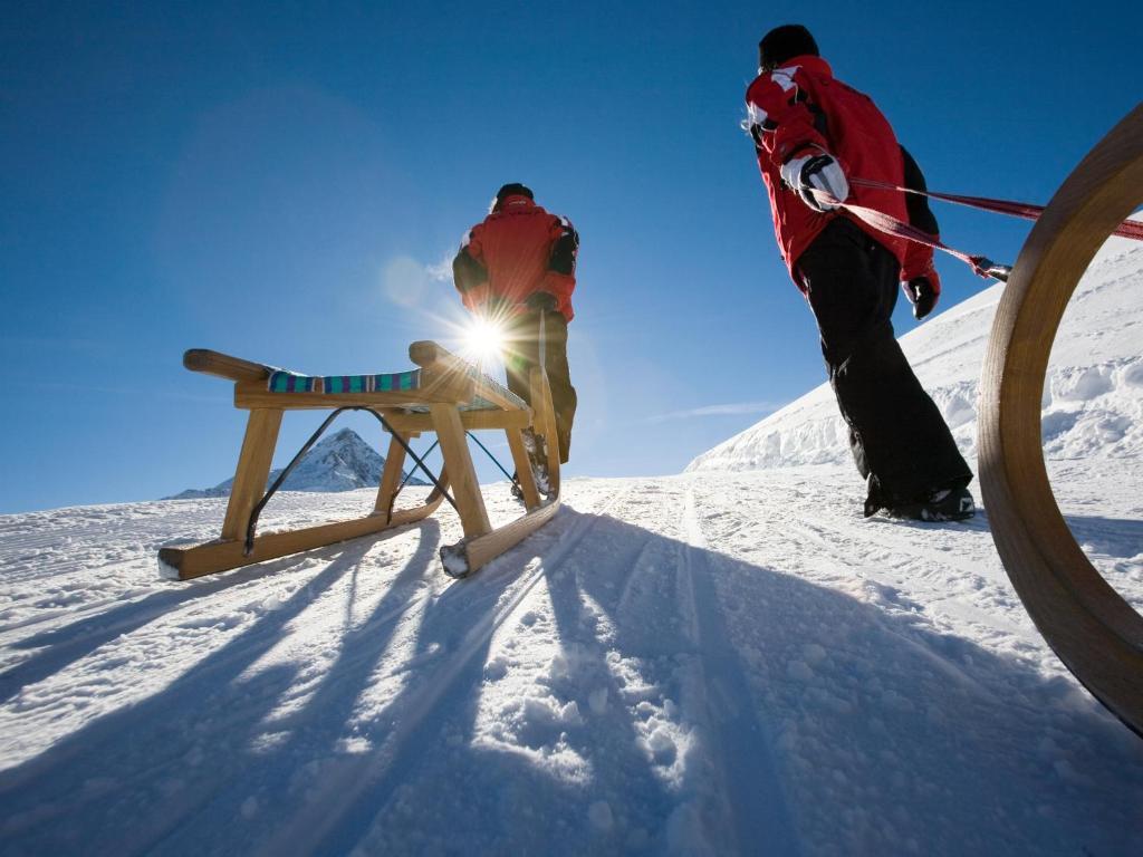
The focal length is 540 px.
1. Before I do anything, I need to know how wide the black snow boot seen at (939, 507) is. Round it.
approx. 0.1m
2. Please estimate the real-world length of the black snow boot seen at (939, 507), taking its longest visible dimension. Round it.
approx. 0.3m
3. Give an estimate of the overall length of the person in red jacket seen at (855, 268). Round it.
approx. 1.8m
